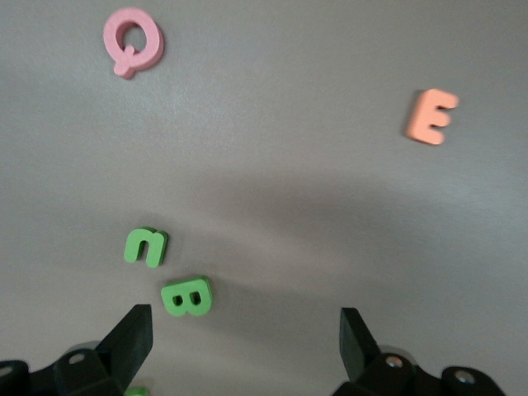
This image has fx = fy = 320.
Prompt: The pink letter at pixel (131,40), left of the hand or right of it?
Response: Left.

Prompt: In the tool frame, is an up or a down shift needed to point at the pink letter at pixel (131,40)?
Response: Up.

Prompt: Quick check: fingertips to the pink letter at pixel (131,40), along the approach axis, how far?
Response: 1.8 inches.

